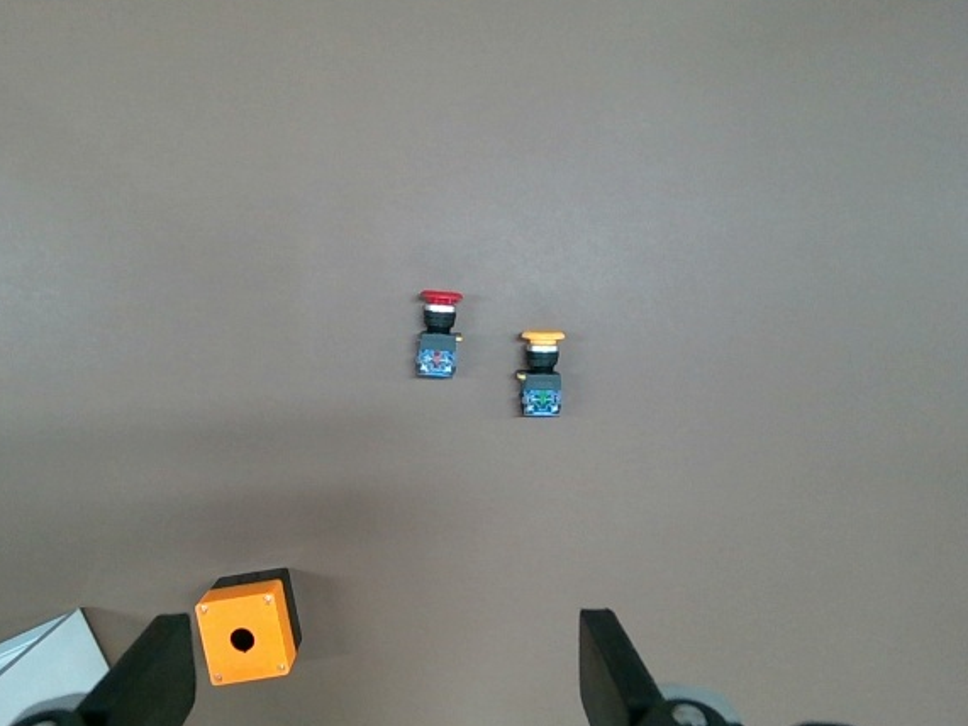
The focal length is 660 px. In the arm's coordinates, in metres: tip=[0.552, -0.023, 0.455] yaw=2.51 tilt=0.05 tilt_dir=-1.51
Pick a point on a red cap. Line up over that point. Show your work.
Red cap: at (438, 297)
Going straight down, the gripper lands at: (429, 410)
Gap right in the picture ≈ 0.010 m
Gap up in the picture ≈ 0.104 m
Picture right, in the arm's axes = (cos(yaw), sin(yaw)) = (cos(2.51), sin(2.51)) = (-0.807, 0.590)
Picture up, in the arm's axes = (-sin(yaw), cos(yaw)) = (-0.590, -0.807)
Move = gap right × picture right + gap up × picture up = 0.010 × (-0.807, 0.590) + 0.104 × (-0.590, -0.807) = (-0.069, -0.078) m
New position = tip + move = (0.552, -0.023) + (-0.069, -0.078) = (0.483, -0.101) m
Length of the move = √((-0.069)² + (-0.078)²) = 0.104 m
Lined up before moving (within 0.02 m)? 0.104 ≥ 0.02, so no
